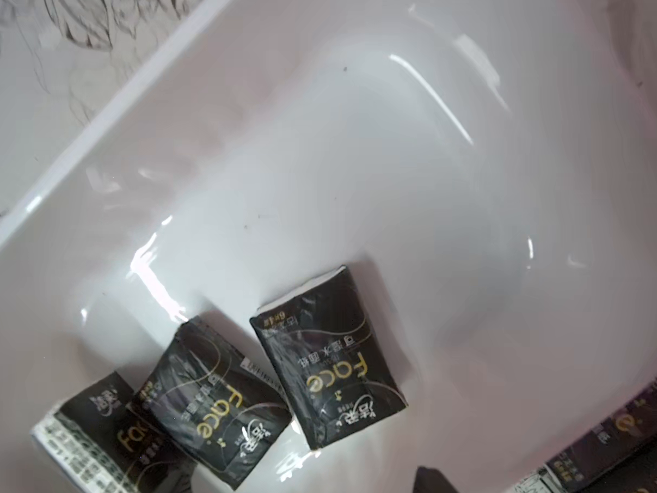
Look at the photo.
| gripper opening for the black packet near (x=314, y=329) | 4.4 cm. |
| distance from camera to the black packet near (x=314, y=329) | 15.5 cm. |
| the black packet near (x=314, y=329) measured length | 6.4 cm. |
